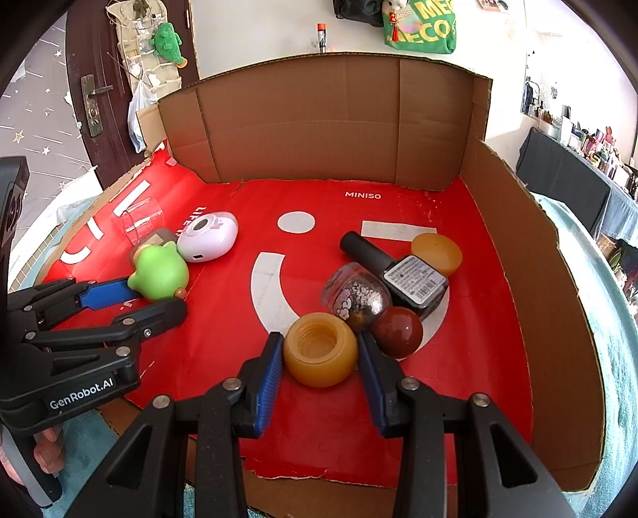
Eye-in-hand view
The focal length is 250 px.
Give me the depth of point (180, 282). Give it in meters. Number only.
0.148
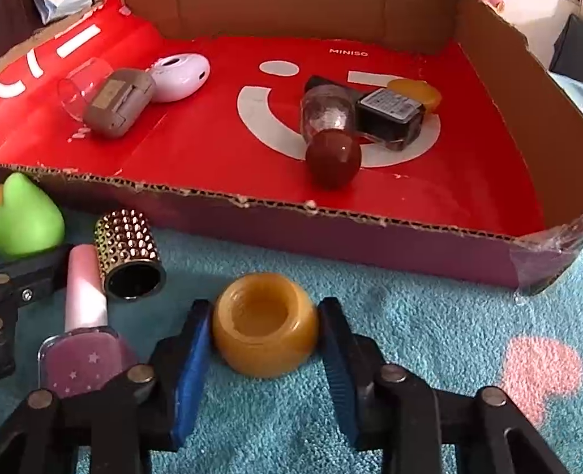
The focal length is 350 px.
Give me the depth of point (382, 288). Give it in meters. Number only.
0.134
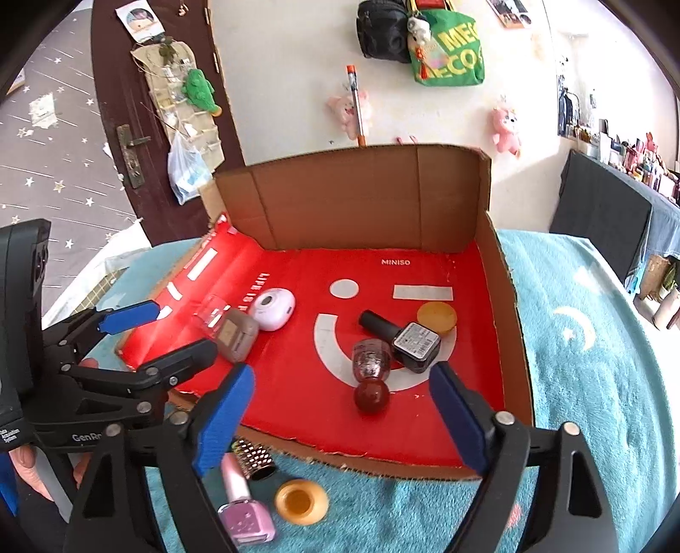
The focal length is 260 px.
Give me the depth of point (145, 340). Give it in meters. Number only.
0.233
